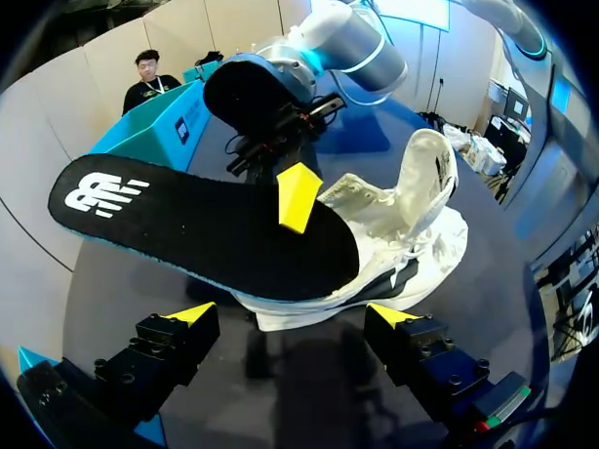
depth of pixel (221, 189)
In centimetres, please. 11.3
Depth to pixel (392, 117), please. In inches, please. 18.8
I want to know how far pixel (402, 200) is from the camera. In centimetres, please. 17.1
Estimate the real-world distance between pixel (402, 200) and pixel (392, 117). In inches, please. 17.5
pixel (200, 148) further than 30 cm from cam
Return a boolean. true
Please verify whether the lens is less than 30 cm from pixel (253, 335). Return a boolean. true
